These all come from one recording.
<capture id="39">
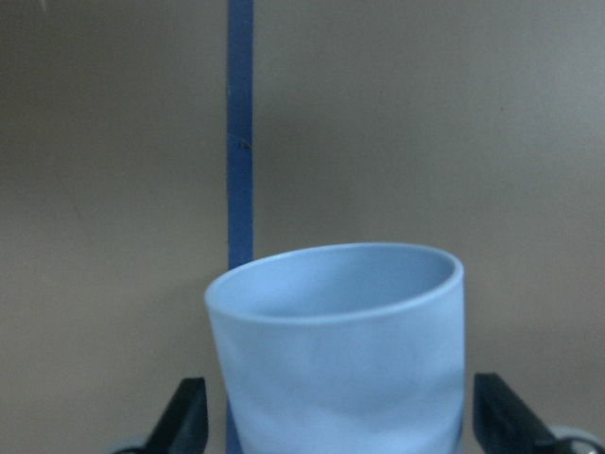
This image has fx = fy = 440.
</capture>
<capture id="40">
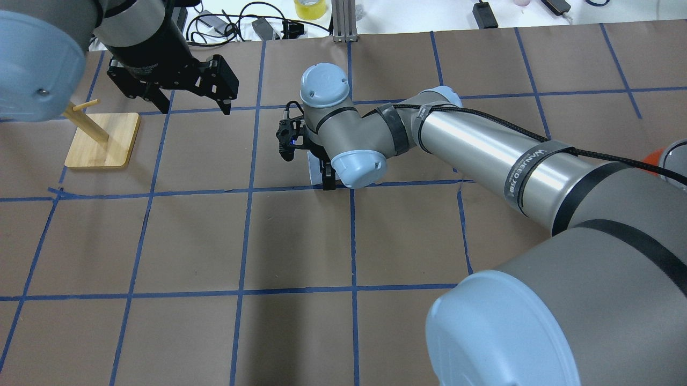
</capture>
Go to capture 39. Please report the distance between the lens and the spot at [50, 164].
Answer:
7.0 inches.
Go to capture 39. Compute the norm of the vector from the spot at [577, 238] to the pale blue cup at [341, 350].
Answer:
5.0 inches.
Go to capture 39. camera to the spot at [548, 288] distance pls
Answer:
7.7 inches.
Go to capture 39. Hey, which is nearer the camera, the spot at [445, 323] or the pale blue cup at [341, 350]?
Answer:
The pale blue cup at [341, 350].
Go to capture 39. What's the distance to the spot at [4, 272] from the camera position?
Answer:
7.0 inches.
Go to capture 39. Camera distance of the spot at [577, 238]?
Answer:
7.6 inches.
